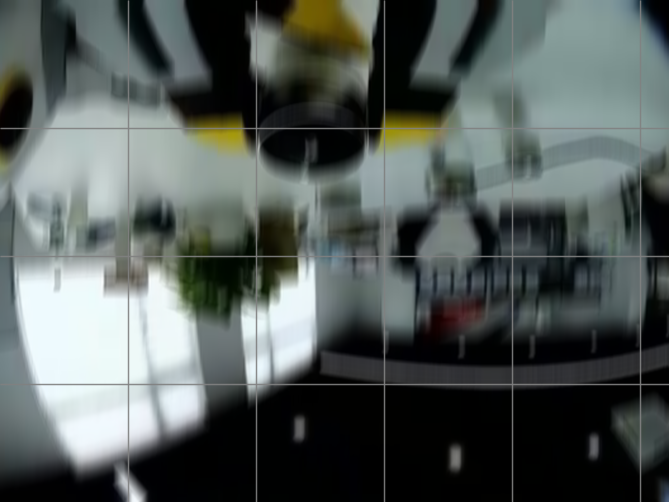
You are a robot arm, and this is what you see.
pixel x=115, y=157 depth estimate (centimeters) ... 29.7
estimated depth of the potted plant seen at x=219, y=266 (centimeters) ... 77.6
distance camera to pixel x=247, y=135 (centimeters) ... 9.5
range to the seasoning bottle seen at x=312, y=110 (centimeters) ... 8.6
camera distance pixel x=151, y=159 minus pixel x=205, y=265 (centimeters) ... -42.1
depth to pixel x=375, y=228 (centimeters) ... 453.2
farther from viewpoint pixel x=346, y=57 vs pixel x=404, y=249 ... pixel x=404, y=249
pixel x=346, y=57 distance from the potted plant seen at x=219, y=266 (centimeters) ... 77.8
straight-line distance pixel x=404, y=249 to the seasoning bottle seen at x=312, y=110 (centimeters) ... 106.5
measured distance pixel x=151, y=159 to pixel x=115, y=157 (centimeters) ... 6.4
